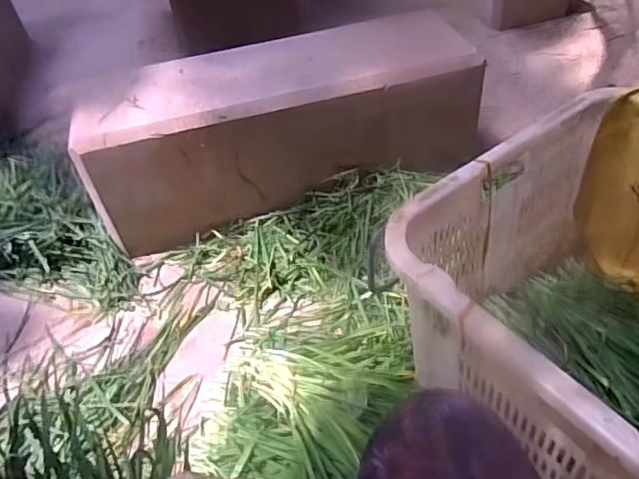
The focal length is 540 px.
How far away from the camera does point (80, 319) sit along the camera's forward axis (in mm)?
1052

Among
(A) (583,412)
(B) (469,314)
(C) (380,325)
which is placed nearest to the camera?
(A) (583,412)

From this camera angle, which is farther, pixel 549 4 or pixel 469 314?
pixel 549 4

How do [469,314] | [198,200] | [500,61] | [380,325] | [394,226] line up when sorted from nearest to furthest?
[469,314]
[394,226]
[380,325]
[198,200]
[500,61]

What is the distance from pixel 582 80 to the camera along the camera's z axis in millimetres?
1423

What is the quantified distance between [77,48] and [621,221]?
1.911 m

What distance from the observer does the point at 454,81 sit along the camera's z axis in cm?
103.2

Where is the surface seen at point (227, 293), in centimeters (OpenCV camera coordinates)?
(-17.8, 10.4, 105.0)

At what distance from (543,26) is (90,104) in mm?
1381

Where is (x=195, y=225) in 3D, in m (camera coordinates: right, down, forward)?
(-0.261, -0.032, 1.137)

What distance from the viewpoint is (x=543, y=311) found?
31.35 inches

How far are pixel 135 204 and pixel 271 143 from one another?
0.295 metres

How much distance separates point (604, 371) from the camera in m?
0.735

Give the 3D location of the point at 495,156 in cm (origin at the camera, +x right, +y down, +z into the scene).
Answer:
(22.8, -10.7, 68.5)

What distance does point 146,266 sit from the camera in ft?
3.691

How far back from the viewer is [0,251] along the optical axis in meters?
1.143

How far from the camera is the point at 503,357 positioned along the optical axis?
1.607ft

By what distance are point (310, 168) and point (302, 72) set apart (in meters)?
0.194

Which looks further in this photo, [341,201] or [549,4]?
[549,4]

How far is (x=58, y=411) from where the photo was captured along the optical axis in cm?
90.4

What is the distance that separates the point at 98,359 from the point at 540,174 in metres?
0.808

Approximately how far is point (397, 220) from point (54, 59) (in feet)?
5.772

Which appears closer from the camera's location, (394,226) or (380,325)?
(394,226)
